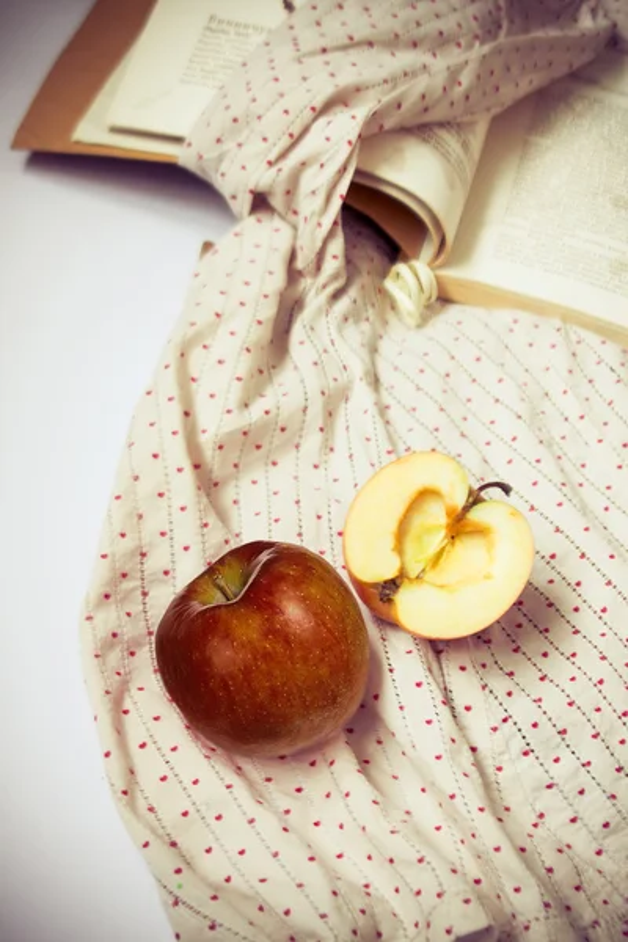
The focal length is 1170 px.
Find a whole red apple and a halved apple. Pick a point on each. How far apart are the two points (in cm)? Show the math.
Whole red apple: at (264, 650), depth ≈ 38.7 cm
Halved apple: at (435, 548), depth ≈ 43.6 cm
Offset across the image ≈ 6.9 cm
Depth offset = 43.6 − 38.7 = 4.9 cm
Total distance = √(offset across the image² + depth offset²) = √(6.9² + 4.9²) = 8.5 cm
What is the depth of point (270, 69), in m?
0.524
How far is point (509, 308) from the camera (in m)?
0.546
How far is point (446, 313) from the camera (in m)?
0.546
